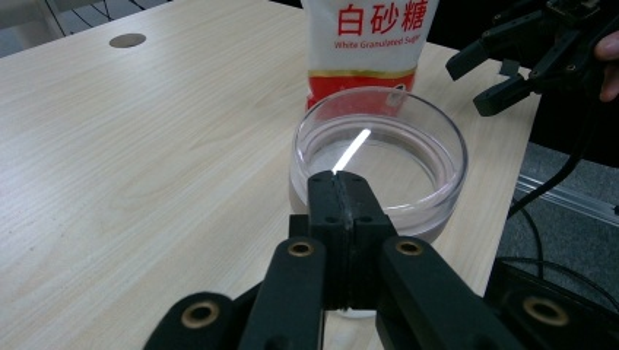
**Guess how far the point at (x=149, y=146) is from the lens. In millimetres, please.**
290 mm

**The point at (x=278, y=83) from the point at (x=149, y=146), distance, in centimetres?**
15.9 cm

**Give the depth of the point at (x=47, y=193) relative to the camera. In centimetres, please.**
24.8 cm

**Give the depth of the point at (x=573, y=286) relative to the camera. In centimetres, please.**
87.9 cm

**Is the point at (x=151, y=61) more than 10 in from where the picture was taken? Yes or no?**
yes

